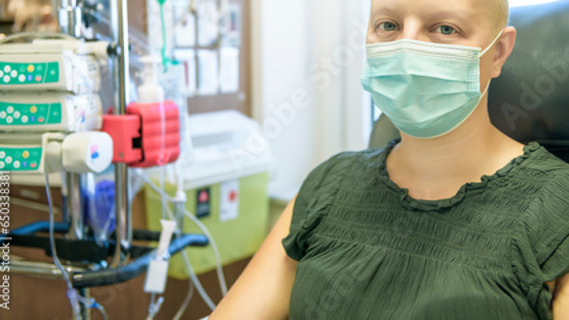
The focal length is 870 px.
Work out how far the ruffled sleeve at (x=313, y=204) is from the camera's viewpoint. A rough figure will do.
111 cm.

Point (x=140, y=3) vs point (x=16, y=136): is the first one nearer the camera? Answer yes or no.
No.

What's the distance from my viewpoint to the surgical face mask? A rough figure will do.
102 cm.

